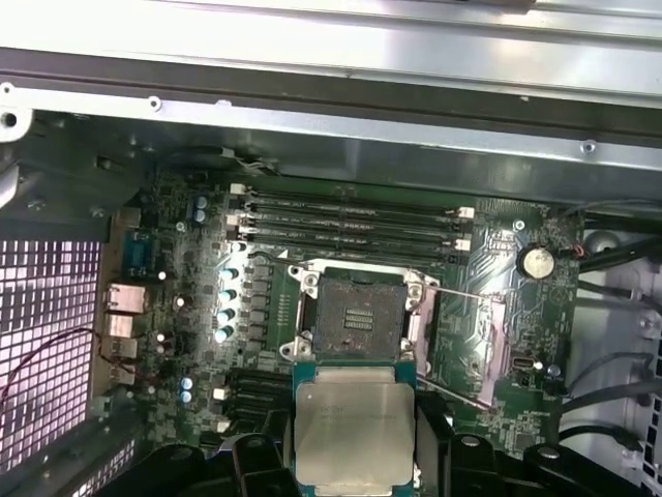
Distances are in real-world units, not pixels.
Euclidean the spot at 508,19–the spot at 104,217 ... 30.5cm
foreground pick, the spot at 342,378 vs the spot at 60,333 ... the spot at 342,378
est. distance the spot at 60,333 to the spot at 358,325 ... 17.6cm
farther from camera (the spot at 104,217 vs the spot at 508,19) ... the spot at 508,19
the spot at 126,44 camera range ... 30.3cm
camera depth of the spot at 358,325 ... 27.9cm
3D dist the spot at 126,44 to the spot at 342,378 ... 29.9cm
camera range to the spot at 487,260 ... 27.7cm
